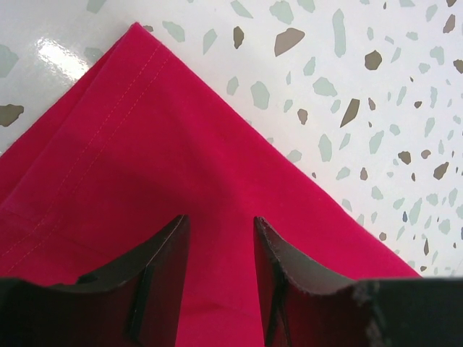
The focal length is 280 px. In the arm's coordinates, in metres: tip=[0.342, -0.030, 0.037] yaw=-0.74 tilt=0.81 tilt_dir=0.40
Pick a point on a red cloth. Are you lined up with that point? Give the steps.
Red cloth: pixel (140, 146)
Where the gripper would land if lowered straight down: (205, 211)
Error right in the image ≈ -0.036 m
Error up in the image ≈ 0.040 m
Image right, in the arm's axes = (cos(yaw), sin(yaw)) = (cos(-0.74), sin(-0.74)) = (0.738, -0.674)
Image up, in the arm's axes = (-sin(yaw), cos(yaw)) = (0.674, 0.738)
Move = error right × image right + error up × image up = -0.036 × (0.738, -0.674) + 0.040 × (0.674, 0.738) = (0.000, 0.054) m
Target = tip + move = (0.342, -0.030) + (0.000, 0.054) = (0.342, 0.024) m
Length of the move = √(0.000² + 0.054²) = 0.054 m
Lined up (within 0.02 m)? 0.054 ≥ 0.02, so no
